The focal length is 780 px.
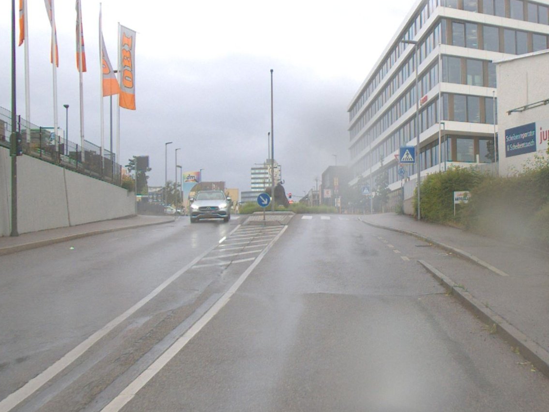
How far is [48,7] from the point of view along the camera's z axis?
3303 centimetres

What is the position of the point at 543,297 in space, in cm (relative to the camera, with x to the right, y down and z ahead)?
(352, 114, 996)

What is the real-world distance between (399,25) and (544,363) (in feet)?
101

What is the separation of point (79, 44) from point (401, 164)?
18.7m

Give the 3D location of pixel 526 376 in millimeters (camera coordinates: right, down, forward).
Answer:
(2137, 1379, 6483)

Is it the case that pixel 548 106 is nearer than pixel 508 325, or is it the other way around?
pixel 508 325

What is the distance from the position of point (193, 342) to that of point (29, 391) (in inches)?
84.3

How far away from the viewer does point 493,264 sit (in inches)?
554

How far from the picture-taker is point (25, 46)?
93.9 feet

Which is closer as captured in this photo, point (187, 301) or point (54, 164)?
point (187, 301)

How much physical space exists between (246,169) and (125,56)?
1360cm

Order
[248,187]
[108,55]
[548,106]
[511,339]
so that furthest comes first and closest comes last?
[108,55], [248,187], [548,106], [511,339]

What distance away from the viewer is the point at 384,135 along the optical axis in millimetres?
36401

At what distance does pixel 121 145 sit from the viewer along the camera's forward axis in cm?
4353

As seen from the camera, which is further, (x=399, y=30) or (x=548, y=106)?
(x=399, y=30)

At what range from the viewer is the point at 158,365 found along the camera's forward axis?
7125 millimetres

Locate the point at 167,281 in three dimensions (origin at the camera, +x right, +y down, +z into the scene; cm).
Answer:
(-180, 123, 1353)

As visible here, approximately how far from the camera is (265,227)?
106 feet

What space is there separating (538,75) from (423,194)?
33.2 ft

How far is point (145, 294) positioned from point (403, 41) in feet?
88.3

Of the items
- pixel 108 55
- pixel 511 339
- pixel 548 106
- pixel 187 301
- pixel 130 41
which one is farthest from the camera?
pixel 130 41

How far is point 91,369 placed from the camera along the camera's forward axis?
7027 mm

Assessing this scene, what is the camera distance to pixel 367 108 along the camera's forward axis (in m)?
36.4
